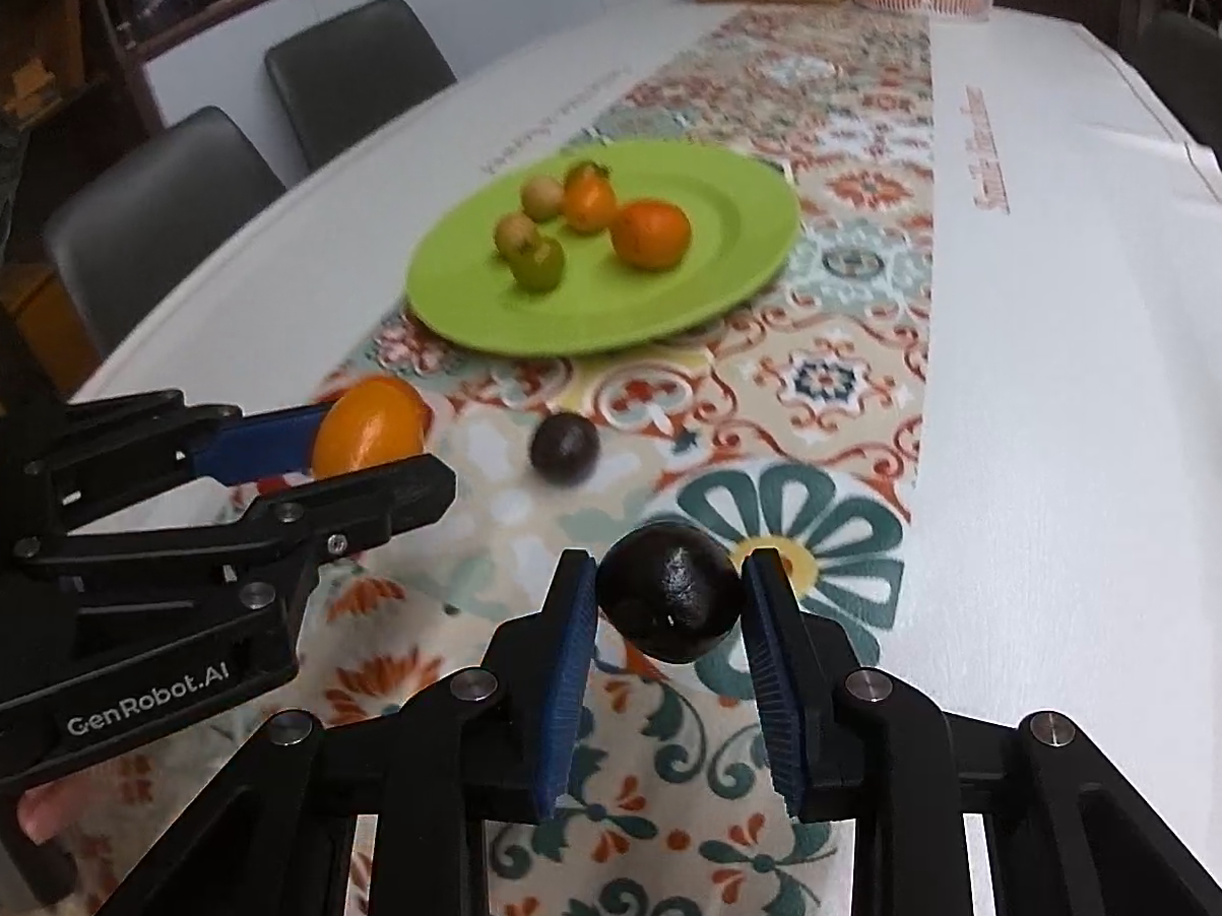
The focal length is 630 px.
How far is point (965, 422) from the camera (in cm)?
22.6
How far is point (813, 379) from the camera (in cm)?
25.2
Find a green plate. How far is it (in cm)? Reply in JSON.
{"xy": [741, 204], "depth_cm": 33.7}
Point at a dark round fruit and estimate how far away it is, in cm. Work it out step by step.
Position in the image: (667, 585)
Endpoints: (621, 540), (720, 640)
Size in the image = sqrt((720 - 621)^2 + (640 - 540)^2) = 141 px
Actual size: about 2.6 cm
Depth = focal length * actual size / size in the image = 630 * 2.6 / 141 = 11.6 cm
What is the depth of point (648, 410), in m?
0.25
